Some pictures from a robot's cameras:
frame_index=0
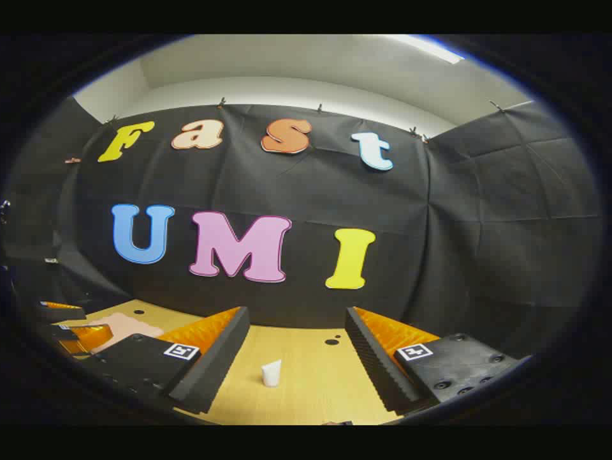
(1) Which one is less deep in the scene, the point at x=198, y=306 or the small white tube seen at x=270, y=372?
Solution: small white tube seen at x=270, y=372
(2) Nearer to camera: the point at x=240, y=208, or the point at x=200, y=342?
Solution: point at x=200, y=342
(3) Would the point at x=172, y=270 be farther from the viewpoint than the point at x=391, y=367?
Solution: yes
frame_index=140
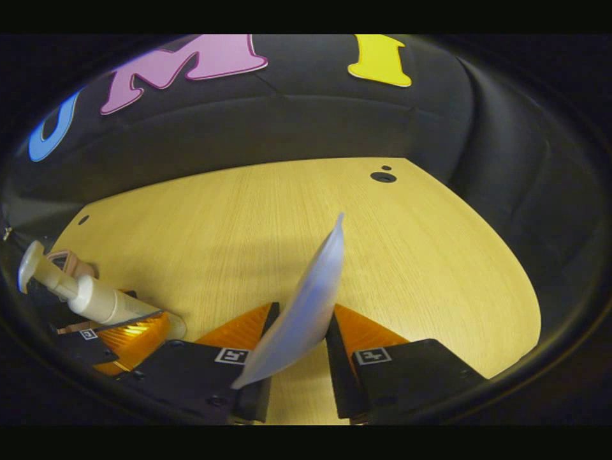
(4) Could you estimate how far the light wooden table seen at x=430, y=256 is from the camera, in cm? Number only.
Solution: 21.6
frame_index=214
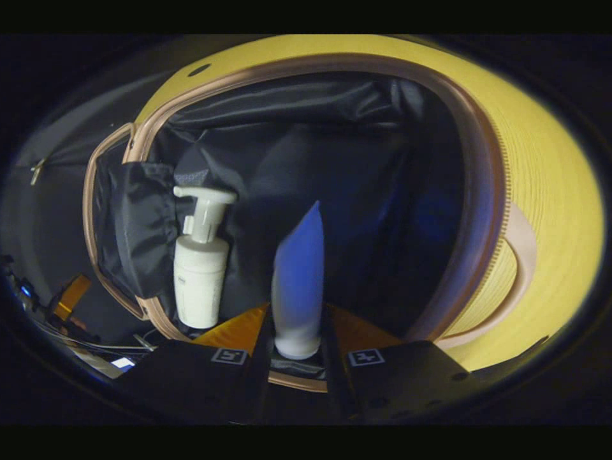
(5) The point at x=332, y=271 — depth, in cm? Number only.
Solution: 15.0
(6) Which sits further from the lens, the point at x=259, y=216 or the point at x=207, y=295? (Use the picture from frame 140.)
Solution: point at x=259, y=216
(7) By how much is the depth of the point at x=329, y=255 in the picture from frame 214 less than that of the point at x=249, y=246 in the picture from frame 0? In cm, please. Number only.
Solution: 53.9
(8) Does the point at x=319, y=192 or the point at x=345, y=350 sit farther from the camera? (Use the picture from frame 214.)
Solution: point at x=319, y=192
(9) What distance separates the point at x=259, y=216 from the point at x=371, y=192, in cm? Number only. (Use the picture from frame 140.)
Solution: 20.0
